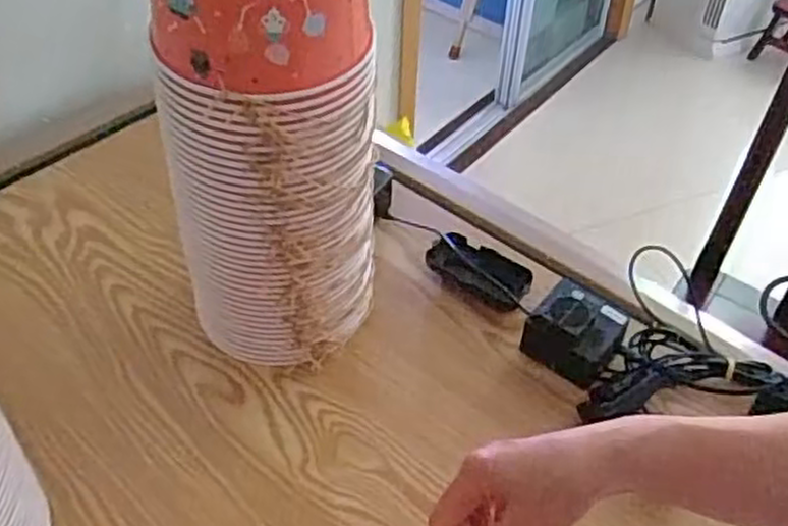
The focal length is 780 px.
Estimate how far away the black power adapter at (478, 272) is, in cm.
79.0
